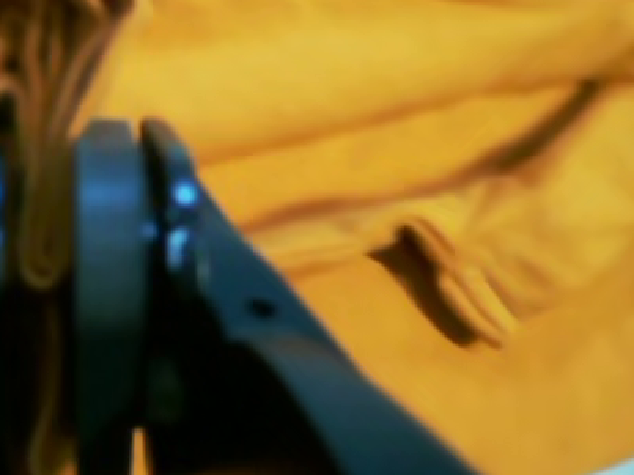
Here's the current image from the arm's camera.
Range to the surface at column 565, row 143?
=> 22.3 cm.
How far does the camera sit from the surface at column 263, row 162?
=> 18.5 cm.
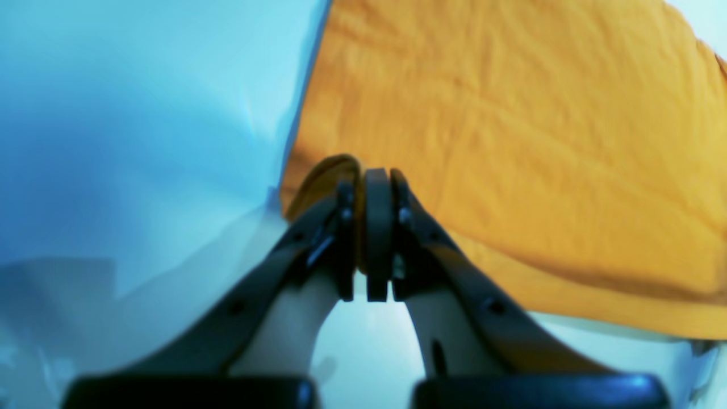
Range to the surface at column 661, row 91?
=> 29.2 cm.
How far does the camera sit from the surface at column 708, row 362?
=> 30.8 cm.
